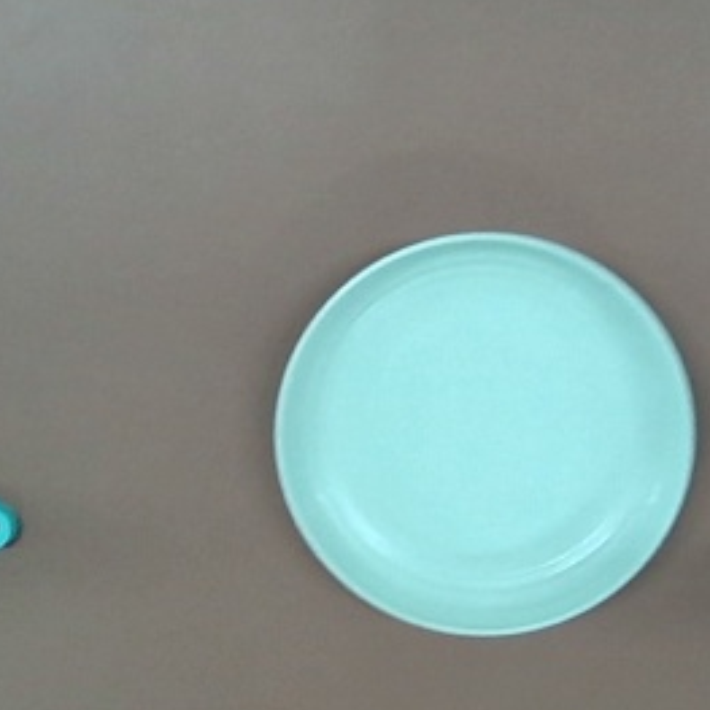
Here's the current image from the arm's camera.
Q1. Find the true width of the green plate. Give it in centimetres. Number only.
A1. 20.0

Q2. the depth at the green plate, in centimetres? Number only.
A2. 51.2

